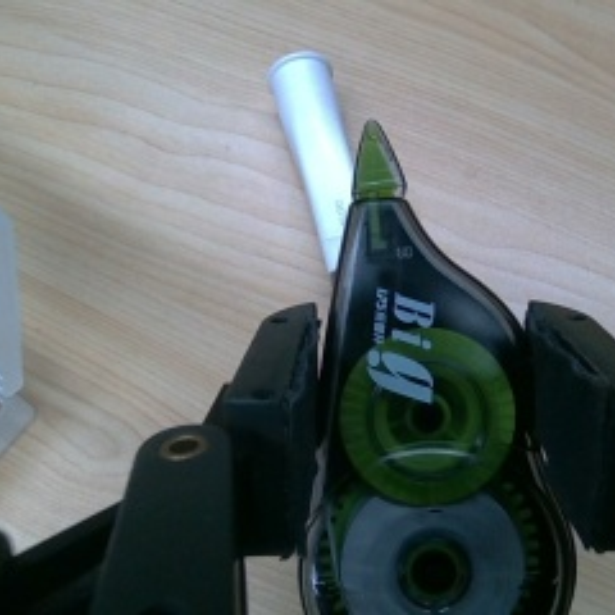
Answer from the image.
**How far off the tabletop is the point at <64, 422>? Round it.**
0.00 meters

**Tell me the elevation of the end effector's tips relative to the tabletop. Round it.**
0.09 meters

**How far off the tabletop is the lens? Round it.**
0.20 meters

